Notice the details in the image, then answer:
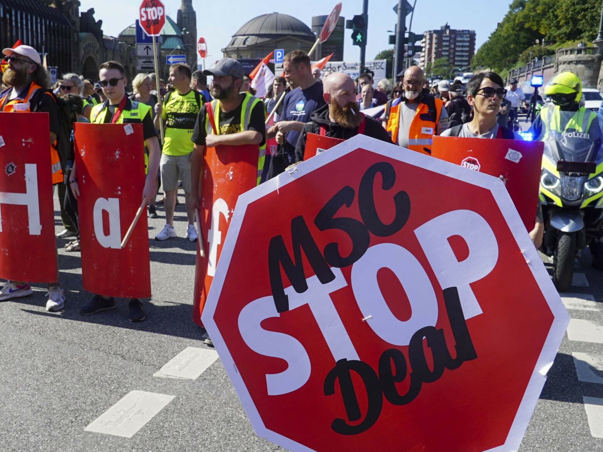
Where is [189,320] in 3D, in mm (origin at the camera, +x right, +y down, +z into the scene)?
(-900, 757, 5380)

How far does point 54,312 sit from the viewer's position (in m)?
5.49

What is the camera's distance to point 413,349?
65.1 inches

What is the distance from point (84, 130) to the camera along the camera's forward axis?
17.0ft

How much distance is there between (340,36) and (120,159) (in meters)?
75.1

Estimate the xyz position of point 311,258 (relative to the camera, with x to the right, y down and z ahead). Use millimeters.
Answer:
(23, 80, 1701)

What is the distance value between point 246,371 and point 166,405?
223cm

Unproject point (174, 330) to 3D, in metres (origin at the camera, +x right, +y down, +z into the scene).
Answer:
(-0.98, 0.80, 5.15)

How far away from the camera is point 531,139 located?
6.20m

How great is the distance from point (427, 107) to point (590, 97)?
28.7 meters

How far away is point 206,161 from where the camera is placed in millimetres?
4930

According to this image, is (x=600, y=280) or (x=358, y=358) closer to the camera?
(x=358, y=358)

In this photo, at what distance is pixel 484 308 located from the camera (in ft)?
5.28

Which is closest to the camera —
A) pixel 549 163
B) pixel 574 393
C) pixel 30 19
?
pixel 574 393

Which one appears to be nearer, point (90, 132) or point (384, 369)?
point (384, 369)

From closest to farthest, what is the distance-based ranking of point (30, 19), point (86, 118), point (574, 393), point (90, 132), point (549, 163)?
point (574, 393) → point (90, 132) → point (549, 163) → point (86, 118) → point (30, 19)

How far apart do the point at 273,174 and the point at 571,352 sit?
8.91 feet

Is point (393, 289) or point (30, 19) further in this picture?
point (30, 19)

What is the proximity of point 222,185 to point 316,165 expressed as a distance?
3199mm

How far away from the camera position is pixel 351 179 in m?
1.67

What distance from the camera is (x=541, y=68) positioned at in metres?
74.4

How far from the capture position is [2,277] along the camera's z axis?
18.1 ft

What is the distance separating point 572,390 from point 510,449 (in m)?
2.95
